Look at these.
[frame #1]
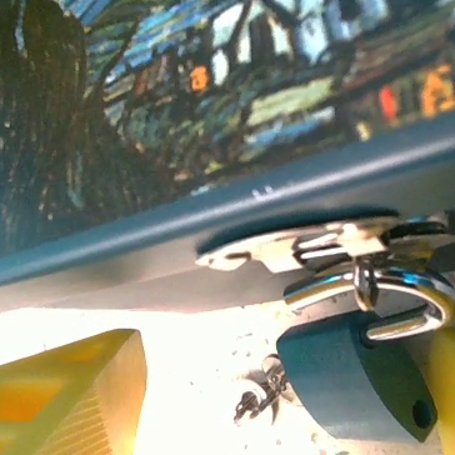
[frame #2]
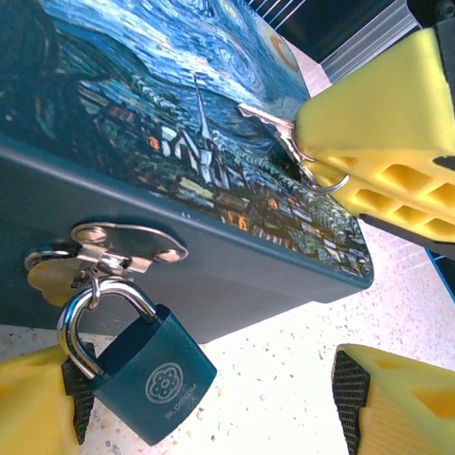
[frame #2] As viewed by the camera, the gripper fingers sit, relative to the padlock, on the right.
